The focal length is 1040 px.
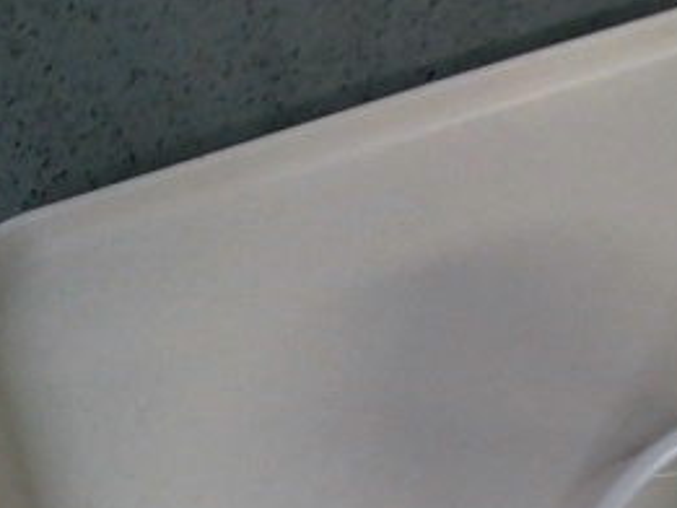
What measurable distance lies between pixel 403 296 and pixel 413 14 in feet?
0.267

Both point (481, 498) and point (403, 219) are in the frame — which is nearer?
point (481, 498)

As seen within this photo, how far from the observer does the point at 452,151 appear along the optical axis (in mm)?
275

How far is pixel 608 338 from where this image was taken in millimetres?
263

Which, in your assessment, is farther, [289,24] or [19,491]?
[289,24]

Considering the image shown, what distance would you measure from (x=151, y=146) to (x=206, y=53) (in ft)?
0.097

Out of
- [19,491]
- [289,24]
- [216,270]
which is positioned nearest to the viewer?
[19,491]

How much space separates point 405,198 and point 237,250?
0.148ft

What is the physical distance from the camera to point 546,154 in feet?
0.905

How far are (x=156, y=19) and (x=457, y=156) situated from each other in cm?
8.9

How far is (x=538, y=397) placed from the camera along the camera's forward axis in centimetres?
25.7

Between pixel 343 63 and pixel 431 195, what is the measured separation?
46 millimetres

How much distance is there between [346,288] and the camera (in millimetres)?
265

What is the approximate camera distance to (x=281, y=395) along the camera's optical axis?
25.7 cm

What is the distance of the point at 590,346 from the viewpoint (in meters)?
0.262

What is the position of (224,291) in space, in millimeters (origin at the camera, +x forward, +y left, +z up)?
(264, 28, -10)

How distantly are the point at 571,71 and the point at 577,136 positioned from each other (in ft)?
0.058

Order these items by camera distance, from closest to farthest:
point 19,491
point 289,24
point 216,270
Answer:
1. point 19,491
2. point 216,270
3. point 289,24

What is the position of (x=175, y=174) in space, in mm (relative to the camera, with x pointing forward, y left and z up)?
(269, 40, 19)

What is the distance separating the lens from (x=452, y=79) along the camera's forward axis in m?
0.278

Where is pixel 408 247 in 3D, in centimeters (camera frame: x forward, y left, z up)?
(26.8, -1.8, 0.1)

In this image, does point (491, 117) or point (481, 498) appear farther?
point (491, 117)

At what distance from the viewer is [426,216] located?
271mm
